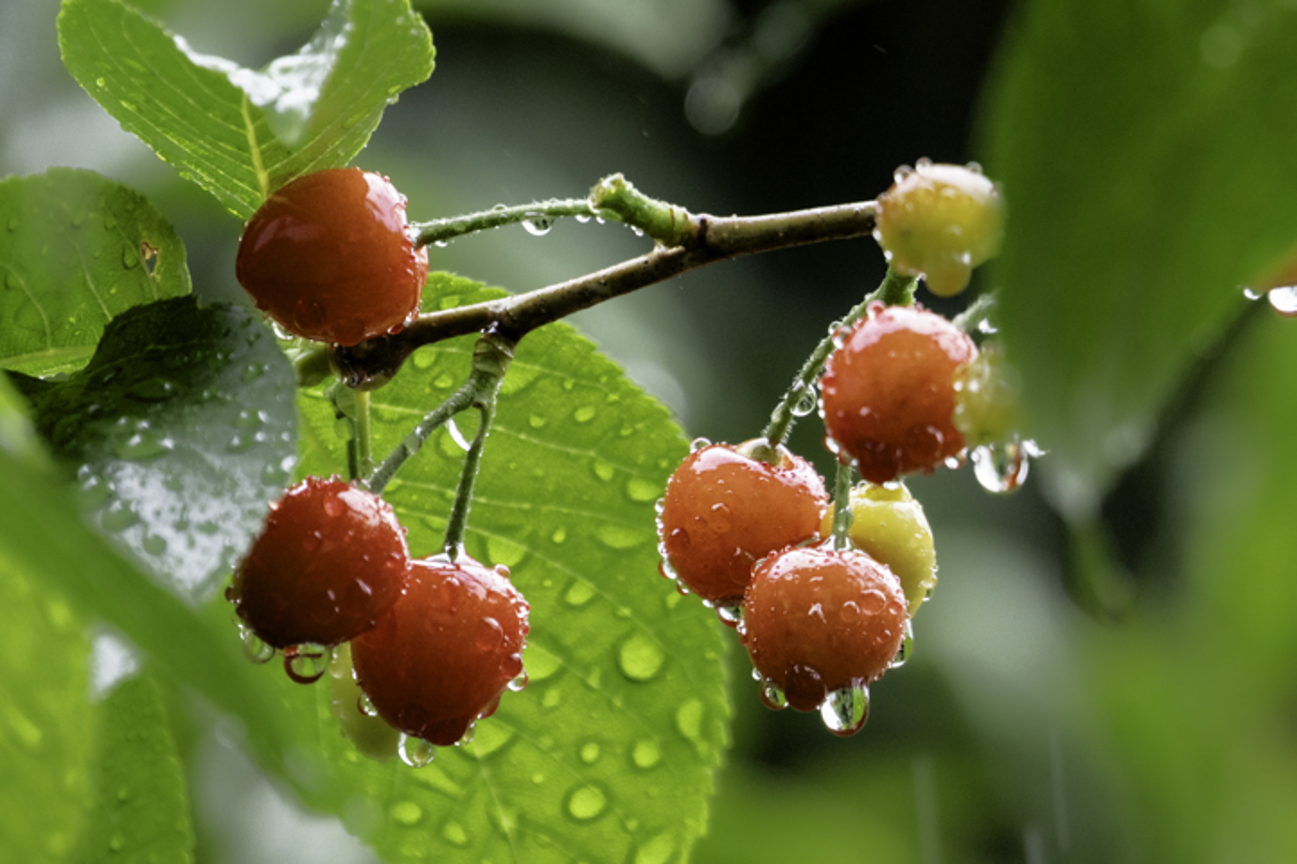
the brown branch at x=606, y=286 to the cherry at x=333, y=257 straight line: 14 millimeters
